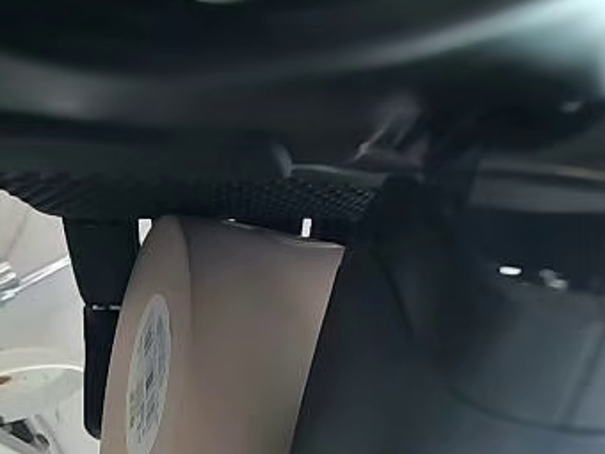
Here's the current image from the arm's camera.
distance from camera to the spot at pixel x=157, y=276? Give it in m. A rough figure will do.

0.10

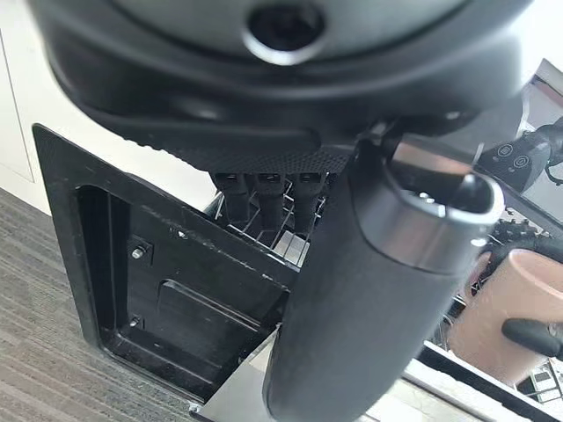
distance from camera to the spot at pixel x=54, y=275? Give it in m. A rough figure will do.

0.56

